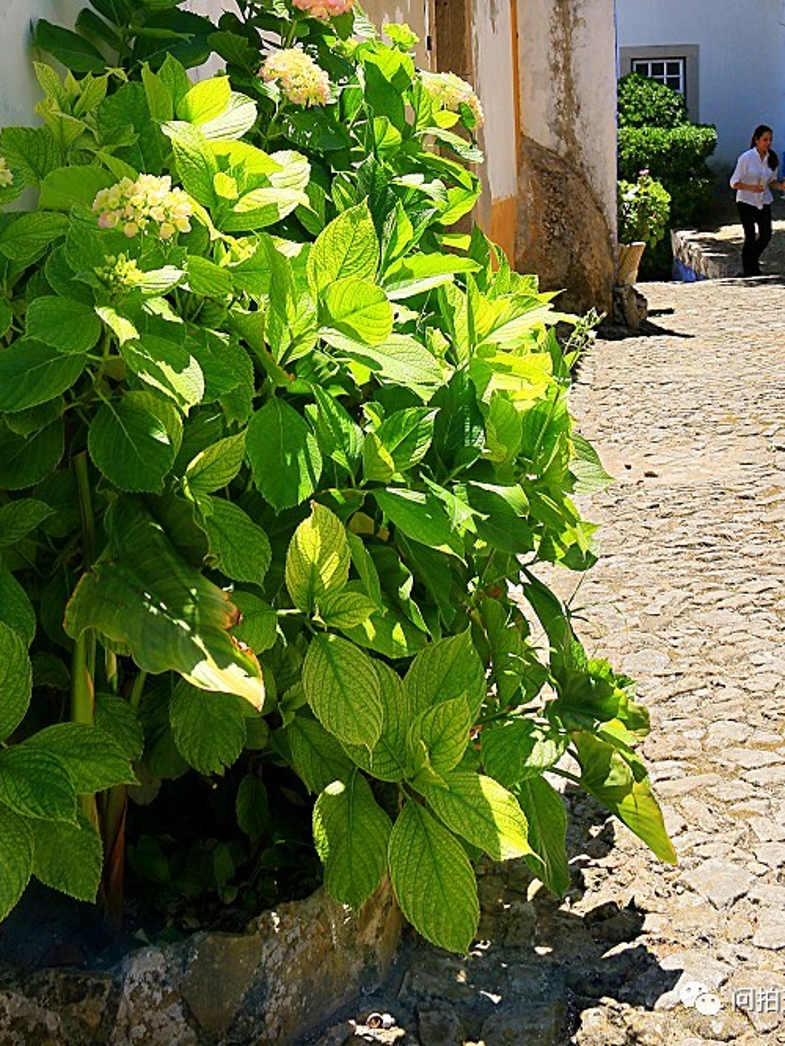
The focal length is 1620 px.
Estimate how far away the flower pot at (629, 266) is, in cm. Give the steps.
Edge pixels: (632, 243), (629, 286)
Actual size ≈ 30.1 cm
Apparent size = √((632 - 629)² + (286 - 243)²) = 43 px
Distance = focal length · actual size / apparent size = 1620 · 30.1 / 43 = 1134.0 cm
